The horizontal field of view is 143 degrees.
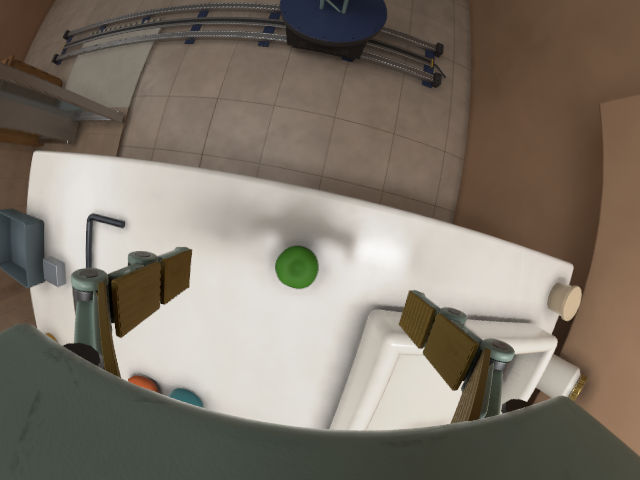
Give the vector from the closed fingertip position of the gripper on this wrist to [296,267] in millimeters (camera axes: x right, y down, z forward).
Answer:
(-12, -6, 112)

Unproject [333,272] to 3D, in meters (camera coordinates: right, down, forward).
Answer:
(0.018, 0.043, 0.340)

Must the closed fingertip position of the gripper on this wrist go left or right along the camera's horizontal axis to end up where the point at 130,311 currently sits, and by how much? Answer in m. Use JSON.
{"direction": "left", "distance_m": 0.083}

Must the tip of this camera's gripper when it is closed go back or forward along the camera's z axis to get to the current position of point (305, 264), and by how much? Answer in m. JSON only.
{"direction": "forward", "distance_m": 0.108}

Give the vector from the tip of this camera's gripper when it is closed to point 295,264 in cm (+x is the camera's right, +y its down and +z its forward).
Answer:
(-1.3, -1.0, 11.0)

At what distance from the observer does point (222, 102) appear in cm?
108.9

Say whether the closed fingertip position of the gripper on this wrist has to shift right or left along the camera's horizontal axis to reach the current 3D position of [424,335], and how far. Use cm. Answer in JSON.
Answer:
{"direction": "right", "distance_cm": 9.0}

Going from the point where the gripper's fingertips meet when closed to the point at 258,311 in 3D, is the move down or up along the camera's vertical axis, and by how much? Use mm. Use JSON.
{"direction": "down", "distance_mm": 60}

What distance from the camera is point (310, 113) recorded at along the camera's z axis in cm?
112.8

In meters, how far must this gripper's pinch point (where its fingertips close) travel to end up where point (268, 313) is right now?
0.170

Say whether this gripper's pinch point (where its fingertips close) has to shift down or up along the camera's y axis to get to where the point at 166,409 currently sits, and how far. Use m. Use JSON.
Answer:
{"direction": "up", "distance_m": 0.019}

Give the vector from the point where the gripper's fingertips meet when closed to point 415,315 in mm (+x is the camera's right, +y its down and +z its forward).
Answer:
(89, 17, -16)

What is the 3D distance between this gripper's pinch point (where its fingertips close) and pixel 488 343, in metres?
0.138

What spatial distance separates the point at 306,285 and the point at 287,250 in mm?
49

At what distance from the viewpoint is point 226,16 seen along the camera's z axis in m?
1.001

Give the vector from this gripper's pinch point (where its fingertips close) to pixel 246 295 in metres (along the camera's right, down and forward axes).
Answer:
(-0.084, 0.037, 0.142)

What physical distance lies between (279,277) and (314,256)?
5.0cm

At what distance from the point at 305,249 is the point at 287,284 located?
0.048 meters

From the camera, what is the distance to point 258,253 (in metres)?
0.330

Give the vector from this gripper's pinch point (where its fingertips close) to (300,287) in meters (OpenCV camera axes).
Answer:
(-0.007, 0.019, 0.116)
